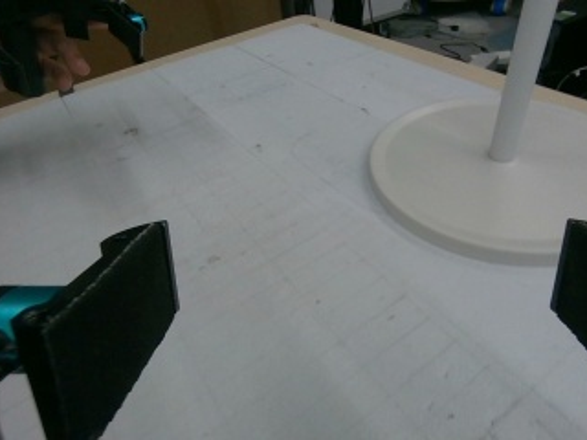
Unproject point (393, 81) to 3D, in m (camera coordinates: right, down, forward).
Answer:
(0.116, -0.160, 0.454)

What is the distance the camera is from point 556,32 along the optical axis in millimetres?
1317

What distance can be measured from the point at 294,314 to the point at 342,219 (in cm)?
8.7

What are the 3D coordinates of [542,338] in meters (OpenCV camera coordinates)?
(0.130, 0.062, 0.199)

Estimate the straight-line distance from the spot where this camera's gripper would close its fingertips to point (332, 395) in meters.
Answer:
0.117

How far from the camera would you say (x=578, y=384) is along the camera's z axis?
0.179 metres

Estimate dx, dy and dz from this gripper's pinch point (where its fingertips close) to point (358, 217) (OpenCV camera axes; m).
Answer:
(0.032, -0.008, 0.179)

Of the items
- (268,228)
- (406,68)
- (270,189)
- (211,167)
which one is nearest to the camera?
(268,228)

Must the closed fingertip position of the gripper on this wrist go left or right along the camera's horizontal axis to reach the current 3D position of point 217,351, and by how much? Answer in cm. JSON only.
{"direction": "left", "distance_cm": 5.9}

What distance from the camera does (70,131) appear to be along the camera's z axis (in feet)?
1.534

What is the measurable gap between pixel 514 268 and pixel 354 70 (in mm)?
337

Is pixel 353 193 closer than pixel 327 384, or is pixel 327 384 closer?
pixel 327 384

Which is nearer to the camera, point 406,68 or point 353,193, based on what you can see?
point 353,193

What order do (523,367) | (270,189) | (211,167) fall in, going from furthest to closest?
(211,167), (270,189), (523,367)

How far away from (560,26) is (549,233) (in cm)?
147.2

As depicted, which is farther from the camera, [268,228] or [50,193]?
[50,193]

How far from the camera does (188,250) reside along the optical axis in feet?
0.955

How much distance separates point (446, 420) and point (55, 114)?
53.8 cm

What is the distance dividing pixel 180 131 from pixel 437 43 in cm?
224.0

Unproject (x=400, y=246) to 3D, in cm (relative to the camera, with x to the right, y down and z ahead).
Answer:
(7.2, 1.8, 26.3)

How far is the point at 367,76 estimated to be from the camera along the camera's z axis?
47.1cm

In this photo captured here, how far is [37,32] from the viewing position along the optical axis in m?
0.340

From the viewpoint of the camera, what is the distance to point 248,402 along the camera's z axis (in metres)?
0.201

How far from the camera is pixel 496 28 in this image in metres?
2.283

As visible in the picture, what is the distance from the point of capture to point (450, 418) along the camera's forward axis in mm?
179

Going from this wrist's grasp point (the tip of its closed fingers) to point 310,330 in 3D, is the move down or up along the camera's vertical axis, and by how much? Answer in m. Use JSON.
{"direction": "down", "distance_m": 0.057}
